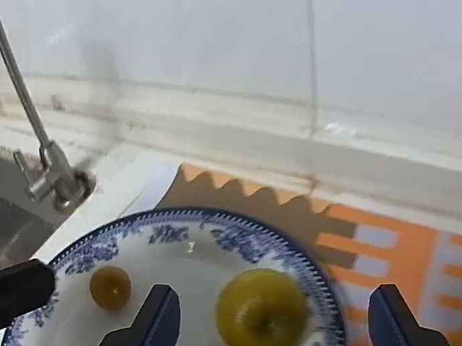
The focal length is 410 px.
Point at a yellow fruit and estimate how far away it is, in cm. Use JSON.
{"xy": [262, 311], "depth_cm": 19.7}
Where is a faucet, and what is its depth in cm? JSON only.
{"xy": [58, 179], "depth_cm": 34.3}
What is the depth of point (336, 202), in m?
0.302
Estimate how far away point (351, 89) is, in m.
0.280
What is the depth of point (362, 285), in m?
0.250
